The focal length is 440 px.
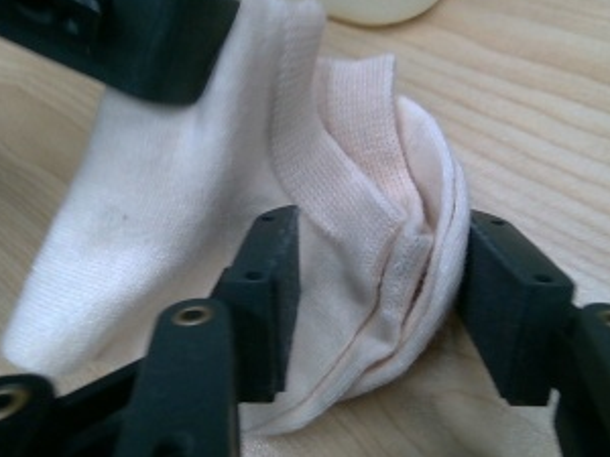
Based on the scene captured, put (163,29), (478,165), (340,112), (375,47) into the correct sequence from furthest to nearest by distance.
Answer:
1. (375,47)
2. (478,165)
3. (340,112)
4. (163,29)

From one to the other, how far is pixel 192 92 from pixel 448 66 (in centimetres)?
10.3

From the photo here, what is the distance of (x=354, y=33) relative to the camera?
0.17 m

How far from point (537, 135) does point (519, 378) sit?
0.09 meters

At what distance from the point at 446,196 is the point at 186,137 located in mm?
53

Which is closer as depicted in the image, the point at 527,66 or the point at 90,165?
the point at 90,165

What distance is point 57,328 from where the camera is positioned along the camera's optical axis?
0.268 feet

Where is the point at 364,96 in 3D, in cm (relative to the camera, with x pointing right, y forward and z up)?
(1.4, 10.2, 3.1)

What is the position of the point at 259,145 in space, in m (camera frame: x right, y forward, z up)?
(-0.009, 0.089, 0.017)

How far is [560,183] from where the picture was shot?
117mm

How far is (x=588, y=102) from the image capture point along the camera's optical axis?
0.419 ft

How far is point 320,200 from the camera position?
0.10 meters

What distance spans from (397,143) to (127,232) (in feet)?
0.20

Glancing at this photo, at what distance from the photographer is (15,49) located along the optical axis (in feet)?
0.68

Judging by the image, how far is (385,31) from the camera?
0.533 feet

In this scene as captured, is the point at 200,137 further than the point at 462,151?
No

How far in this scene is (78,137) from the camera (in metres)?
0.17

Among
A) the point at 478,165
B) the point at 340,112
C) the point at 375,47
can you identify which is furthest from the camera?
the point at 375,47

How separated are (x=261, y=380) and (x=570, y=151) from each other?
108 millimetres

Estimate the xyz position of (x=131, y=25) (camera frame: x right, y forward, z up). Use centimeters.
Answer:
(-2.8, 7.4, 3.3)

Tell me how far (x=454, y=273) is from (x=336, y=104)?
1.87 inches

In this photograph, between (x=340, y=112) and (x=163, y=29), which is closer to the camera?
(x=163, y=29)

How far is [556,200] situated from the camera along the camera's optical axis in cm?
11.4
